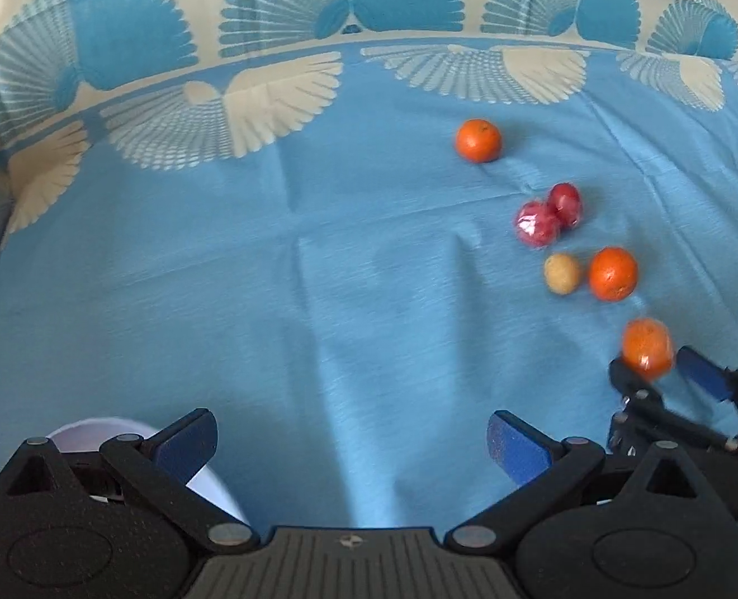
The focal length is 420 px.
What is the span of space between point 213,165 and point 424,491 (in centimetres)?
30.7

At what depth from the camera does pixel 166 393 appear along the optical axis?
0.783 ft

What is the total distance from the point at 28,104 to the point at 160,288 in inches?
12.39

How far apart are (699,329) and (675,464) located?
0.784 feet

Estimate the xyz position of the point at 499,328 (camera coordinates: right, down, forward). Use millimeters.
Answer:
(81, 18, 248)

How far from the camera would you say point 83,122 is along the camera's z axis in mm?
359

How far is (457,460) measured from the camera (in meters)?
0.21

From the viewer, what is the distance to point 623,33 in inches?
16.71

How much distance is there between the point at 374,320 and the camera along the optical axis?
0.846 ft

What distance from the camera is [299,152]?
13.22 inches

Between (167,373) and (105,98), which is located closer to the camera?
(167,373)

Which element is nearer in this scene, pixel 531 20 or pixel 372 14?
pixel 372 14

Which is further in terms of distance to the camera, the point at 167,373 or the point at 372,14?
the point at 372,14

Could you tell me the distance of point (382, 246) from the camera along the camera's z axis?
285 millimetres

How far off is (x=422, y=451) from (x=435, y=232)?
149 mm

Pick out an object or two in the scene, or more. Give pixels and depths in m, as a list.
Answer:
- wrapped orange (647, 348): 0.209 m

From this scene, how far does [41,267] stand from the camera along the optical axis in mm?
292

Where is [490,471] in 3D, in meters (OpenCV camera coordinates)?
(0.066, 0.092, 0.204)
